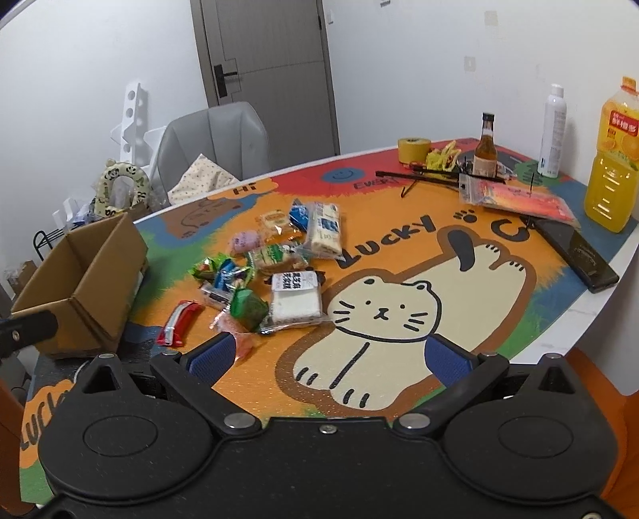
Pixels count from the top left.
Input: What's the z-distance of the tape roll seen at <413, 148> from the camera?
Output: 62.8cm
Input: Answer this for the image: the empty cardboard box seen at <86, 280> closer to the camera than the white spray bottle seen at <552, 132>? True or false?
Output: true
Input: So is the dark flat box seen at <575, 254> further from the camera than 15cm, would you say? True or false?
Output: true
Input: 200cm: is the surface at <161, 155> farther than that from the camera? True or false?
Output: false
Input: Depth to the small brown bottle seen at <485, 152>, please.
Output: 51.9cm
